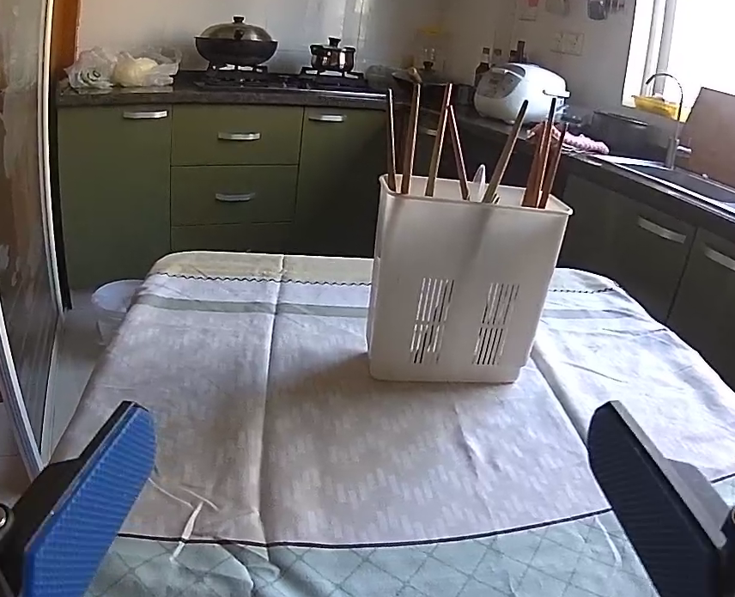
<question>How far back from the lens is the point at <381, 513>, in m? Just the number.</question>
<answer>0.306</answer>
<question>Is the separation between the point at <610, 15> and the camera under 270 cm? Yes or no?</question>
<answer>yes</answer>
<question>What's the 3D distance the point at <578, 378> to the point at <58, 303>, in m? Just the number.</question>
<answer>1.731</answer>
